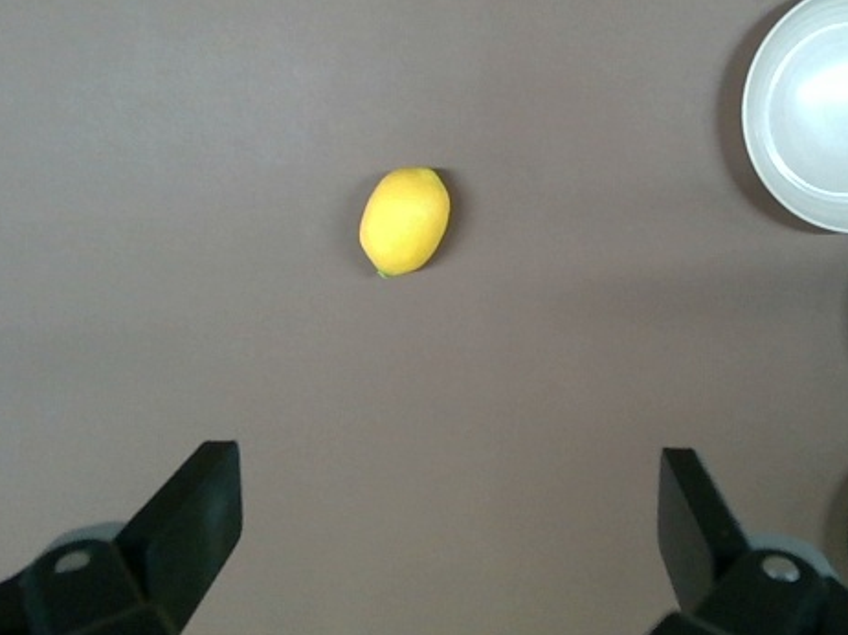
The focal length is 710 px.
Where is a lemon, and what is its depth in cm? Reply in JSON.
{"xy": [402, 222], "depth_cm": 52.9}
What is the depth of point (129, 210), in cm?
57.9
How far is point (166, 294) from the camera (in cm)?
58.7
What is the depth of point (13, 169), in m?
0.57
